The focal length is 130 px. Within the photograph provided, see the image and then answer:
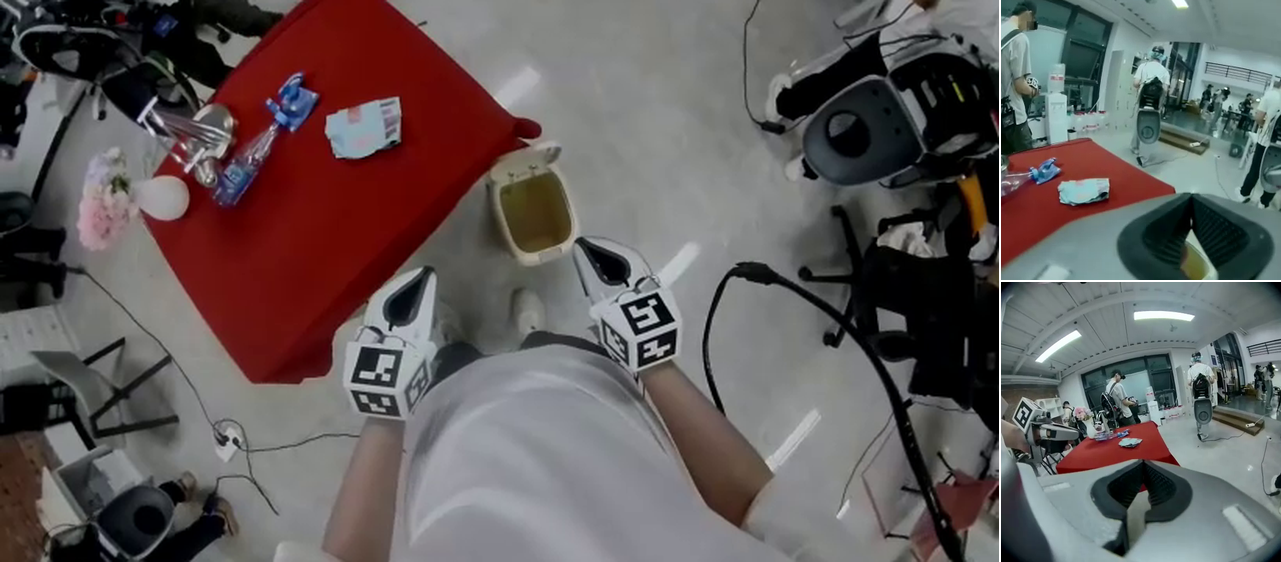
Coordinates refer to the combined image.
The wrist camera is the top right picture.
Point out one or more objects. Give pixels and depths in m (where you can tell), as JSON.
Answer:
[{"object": "wrapper", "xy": [1044, 169]}, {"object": "packet", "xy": [1084, 191], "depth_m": 0.394}]

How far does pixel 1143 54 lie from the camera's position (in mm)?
2813

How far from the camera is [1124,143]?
2622 millimetres

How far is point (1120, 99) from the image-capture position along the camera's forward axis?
281.5 centimetres

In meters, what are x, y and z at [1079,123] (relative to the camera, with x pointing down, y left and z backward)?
(-0.304, 1.205, -2.594)

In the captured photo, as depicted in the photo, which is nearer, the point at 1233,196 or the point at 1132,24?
the point at 1233,196

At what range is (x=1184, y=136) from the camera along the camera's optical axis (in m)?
2.95

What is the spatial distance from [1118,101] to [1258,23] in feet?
10.77

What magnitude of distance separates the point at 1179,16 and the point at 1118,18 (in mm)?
1369

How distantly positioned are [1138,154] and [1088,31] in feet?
9.16

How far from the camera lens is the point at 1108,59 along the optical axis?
272.1 cm

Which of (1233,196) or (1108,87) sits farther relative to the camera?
(1108,87)

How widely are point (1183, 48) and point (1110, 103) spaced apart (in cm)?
402.1

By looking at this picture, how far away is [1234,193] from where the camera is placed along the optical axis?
4.427ft

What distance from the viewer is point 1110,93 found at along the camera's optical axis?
2.82 meters

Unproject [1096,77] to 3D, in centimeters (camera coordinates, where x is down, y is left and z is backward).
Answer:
(-140.8, 112.2, -296.8)

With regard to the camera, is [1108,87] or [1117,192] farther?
[1108,87]

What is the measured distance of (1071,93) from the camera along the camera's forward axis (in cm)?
272.5
